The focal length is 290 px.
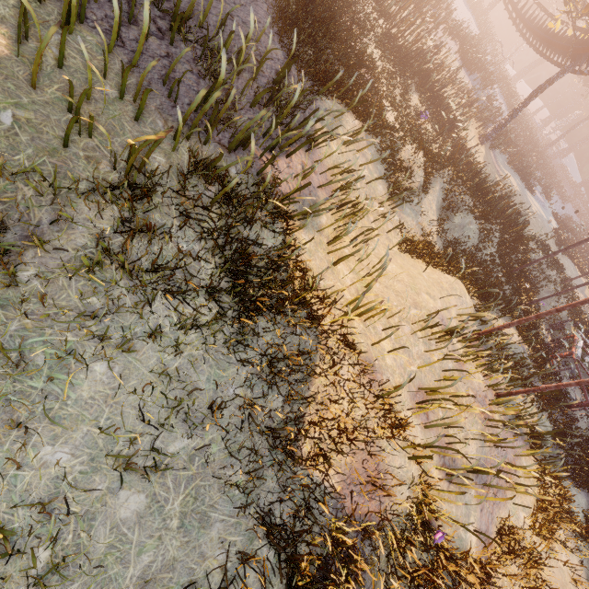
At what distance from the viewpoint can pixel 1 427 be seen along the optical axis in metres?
2.74

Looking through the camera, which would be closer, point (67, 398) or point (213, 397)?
point (67, 398)

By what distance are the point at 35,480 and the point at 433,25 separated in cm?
3207

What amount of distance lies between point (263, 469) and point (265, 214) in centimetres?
462

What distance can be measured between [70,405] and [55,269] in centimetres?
152

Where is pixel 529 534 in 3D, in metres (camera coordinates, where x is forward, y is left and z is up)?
(8.57, -6.84, -6.98)

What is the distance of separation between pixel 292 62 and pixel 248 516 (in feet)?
29.9

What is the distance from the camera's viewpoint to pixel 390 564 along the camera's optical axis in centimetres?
514

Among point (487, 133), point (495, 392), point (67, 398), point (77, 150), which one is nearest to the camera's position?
point (67, 398)

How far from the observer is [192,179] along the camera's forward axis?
16.3ft

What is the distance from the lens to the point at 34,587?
2703 mm

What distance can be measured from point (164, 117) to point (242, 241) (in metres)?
2.46

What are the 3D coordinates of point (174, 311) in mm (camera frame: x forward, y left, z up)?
(3902, 1591, -226)

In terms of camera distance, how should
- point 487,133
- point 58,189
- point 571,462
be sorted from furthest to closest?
point 487,133, point 571,462, point 58,189

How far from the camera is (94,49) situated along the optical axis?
455cm

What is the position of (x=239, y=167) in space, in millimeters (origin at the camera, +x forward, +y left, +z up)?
(5820, 1082, 2501)

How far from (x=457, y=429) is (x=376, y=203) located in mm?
7986

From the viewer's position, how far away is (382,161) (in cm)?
1187

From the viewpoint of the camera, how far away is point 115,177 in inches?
163

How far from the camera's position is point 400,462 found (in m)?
5.72

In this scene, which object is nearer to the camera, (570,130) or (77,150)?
(77,150)

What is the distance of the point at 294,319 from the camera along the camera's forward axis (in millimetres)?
6020

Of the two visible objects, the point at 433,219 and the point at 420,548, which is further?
the point at 433,219
